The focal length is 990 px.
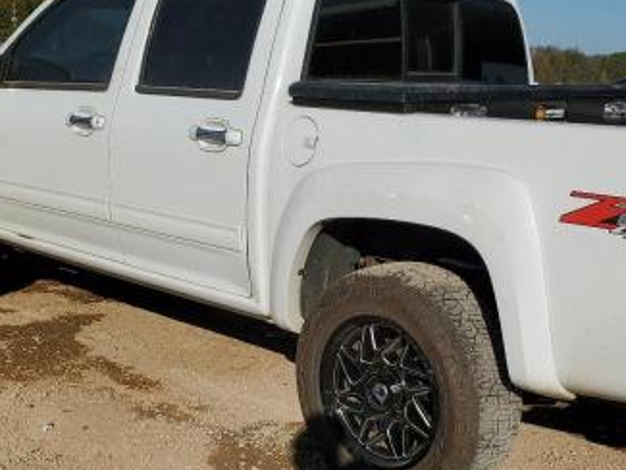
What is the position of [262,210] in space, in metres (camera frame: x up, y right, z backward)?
(0.09, -0.19, -3.91)

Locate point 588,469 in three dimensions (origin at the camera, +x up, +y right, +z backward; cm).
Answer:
(-96, 113, -391)

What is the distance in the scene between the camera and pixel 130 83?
14.8 ft

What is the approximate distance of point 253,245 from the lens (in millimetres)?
3969

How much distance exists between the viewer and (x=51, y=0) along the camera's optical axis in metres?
5.17

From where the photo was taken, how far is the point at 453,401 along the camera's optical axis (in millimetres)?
3247

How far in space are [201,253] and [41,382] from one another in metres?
1.16

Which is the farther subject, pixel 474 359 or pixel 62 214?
pixel 62 214

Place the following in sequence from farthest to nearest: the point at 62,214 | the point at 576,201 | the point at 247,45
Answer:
the point at 62,214 → the point at 247,45 → the point at 576,201

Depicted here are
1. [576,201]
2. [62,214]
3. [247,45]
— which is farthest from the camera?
[62,214]

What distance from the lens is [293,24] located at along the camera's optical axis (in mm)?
3947

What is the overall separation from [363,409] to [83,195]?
6.28 feet

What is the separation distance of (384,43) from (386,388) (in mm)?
1679

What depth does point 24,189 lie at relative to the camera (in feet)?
17.0

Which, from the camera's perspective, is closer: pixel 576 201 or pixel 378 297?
pixel 576 201

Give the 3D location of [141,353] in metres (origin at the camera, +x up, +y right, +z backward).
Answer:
(-0.63, -0.90, -5.24)

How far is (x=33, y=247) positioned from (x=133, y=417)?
1.35 meters

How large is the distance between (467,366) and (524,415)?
131 cm

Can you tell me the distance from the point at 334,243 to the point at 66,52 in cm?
195

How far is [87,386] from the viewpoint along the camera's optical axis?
187 inches

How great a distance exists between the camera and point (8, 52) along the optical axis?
5323 millimetres

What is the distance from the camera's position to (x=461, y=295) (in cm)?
337
